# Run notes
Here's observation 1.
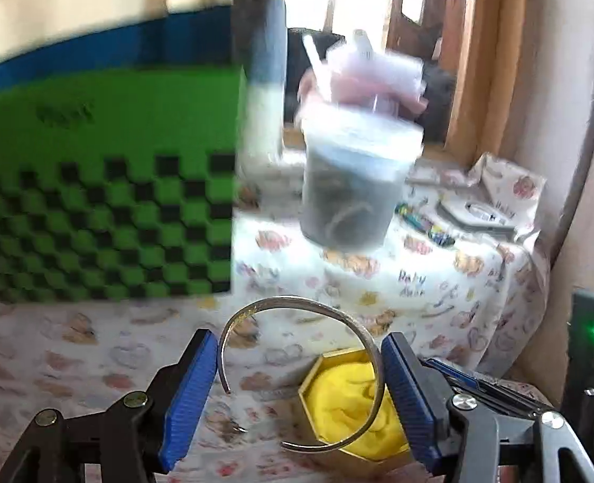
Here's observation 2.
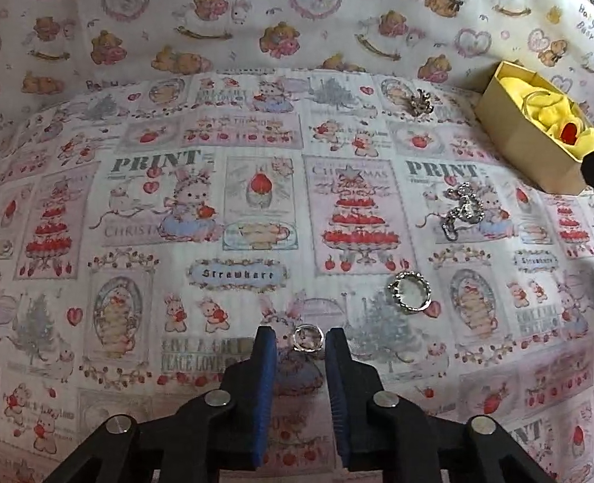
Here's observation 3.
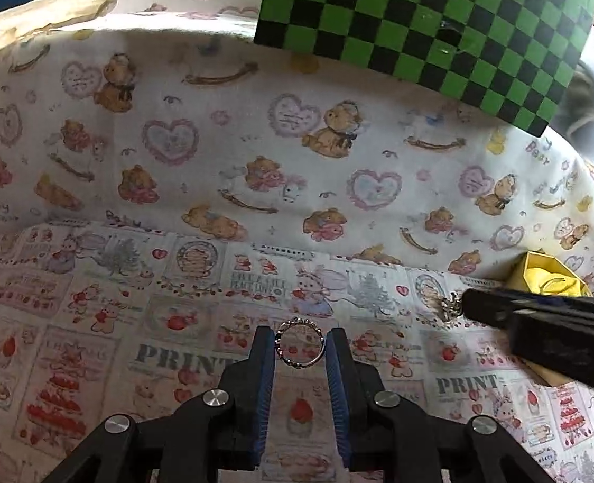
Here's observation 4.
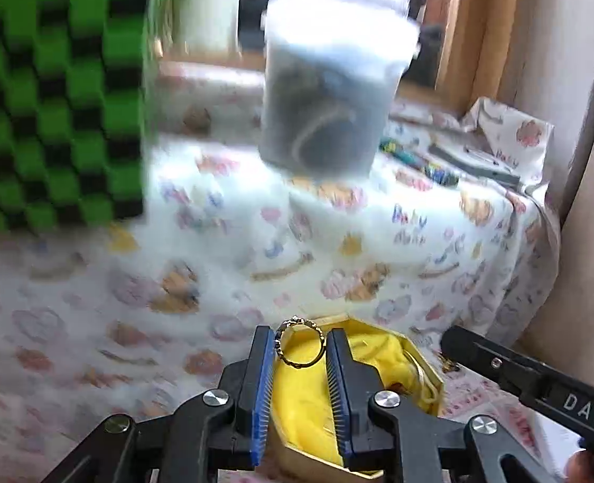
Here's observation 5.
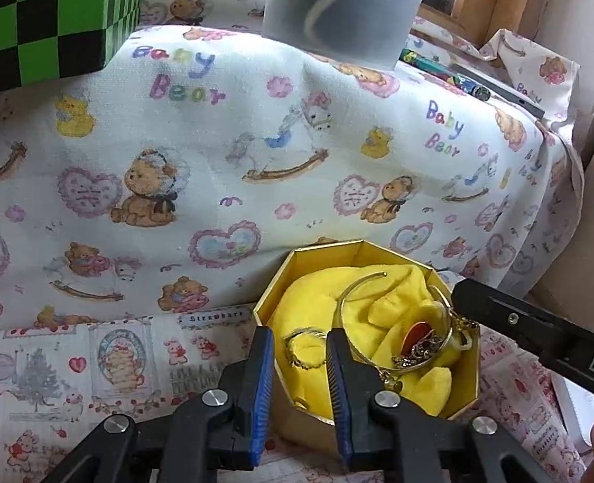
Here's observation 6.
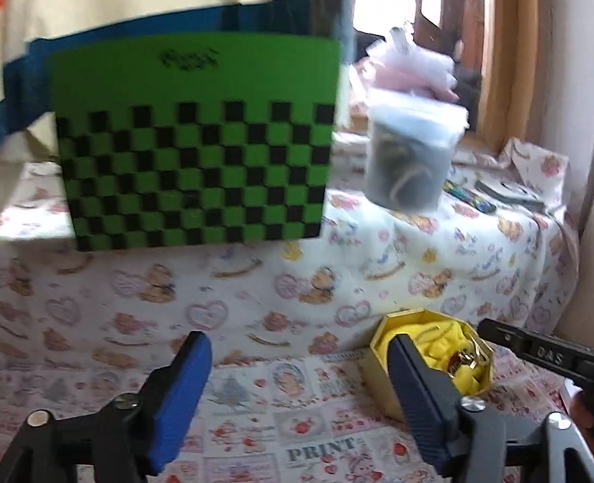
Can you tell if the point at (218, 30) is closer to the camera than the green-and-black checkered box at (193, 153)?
No.
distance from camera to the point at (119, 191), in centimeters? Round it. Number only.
17
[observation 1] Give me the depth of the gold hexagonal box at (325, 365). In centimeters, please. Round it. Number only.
29
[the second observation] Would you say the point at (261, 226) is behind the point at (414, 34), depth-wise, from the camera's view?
No.
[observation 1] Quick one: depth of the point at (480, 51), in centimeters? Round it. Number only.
34
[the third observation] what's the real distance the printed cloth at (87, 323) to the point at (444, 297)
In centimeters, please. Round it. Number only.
25
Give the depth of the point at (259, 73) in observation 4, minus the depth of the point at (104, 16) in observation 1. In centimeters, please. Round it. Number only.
8
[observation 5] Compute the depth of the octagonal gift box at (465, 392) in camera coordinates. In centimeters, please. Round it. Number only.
13
